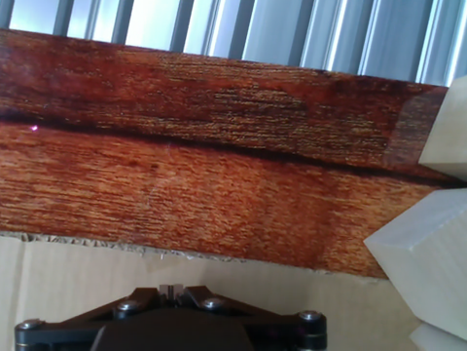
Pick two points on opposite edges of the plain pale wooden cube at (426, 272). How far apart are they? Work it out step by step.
Actual size ≈ 7.6 cm
Edges: (426, 197), (426, 321)
Size in the image = 321 - 197 = 124 px
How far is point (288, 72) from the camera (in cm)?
29.4
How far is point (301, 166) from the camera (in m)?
0.29
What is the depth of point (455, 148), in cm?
25.5
